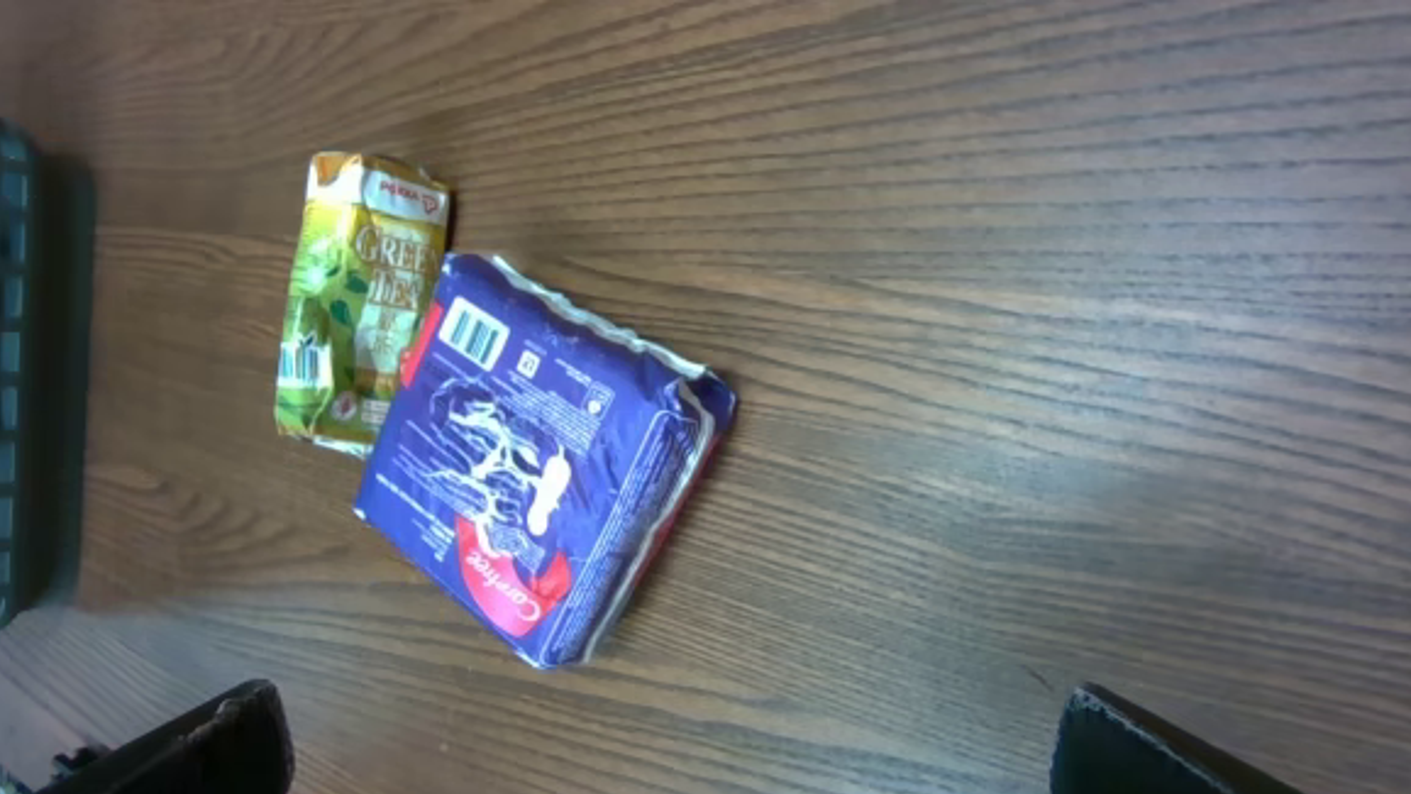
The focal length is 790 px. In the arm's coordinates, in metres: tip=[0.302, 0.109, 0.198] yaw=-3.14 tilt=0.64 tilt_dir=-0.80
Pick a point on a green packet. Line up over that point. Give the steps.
Green packet: at (372, 233)
Where the gripper would land: (942, 546)
Error right in the picture ≈ -0.243 m
Error up in the picture ≈ 0.131 m
Picture right, in the arm's axes = (cos(yaw), sin(yaw)) = (cos(-3.14), sin(-3.14)) = (-1.000, -0.002)
Picture up, in the arm's axes = (-sin(yaw), cos(yaw)) = (0.002, -1.000)
Move = error right × picture right + error up × picture up = -0.243 × (-1.000, -0.002) + 0.131 × (0.002, -1.000) = (0.243, -0.131) m
Target = tip + move = (0.302, 0.109) + (0.243, -0.131) = (0.545, -0.022) m
Length of the move = √(0.243² + (-0.131)²) = 0.276 m
Lined up before moving (within 0.02 m)? 0.276 ≥ 0.02, so no
